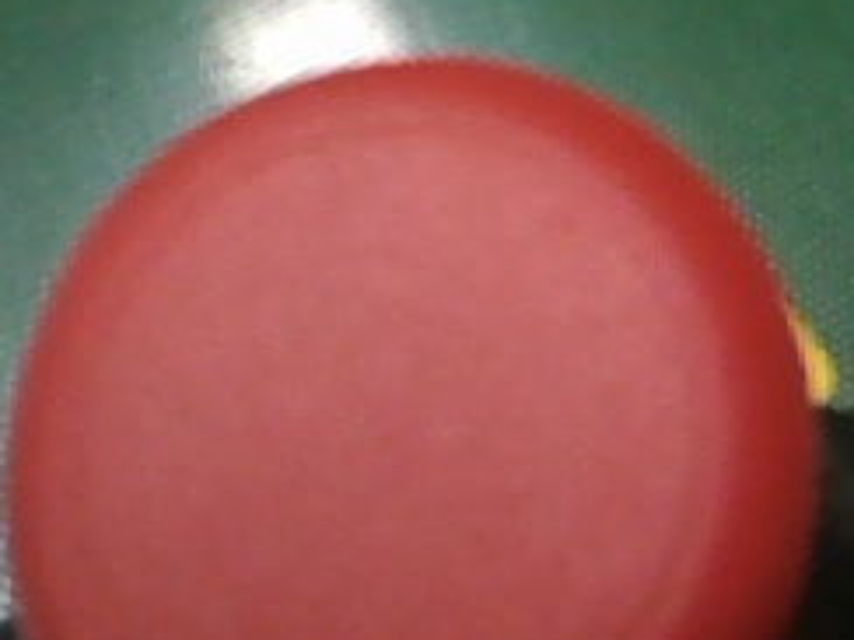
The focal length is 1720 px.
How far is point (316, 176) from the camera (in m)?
0.082
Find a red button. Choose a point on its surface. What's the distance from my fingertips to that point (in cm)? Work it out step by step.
Where the fingertips would meet: pixel (537, 562), depth ≈ 11.7 cm
Red button: pixel (414, 452), depth ≈ 7.6 cm
Forward = object depth - fingertip depth = 7.6 - 11.7 = -4.1 cm
Right of the fingertips ≈ -0.6 cm
Down from the fingertips ≈ -1.6 cm
Total distance = sqrt(forward^2 + right^2 + down^2) = sqrt((-4.1)^2 + (-0.6)^2 + (-1.6)^2) = 4.4 cm
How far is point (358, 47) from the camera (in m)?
0.166
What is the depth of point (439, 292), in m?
0.079
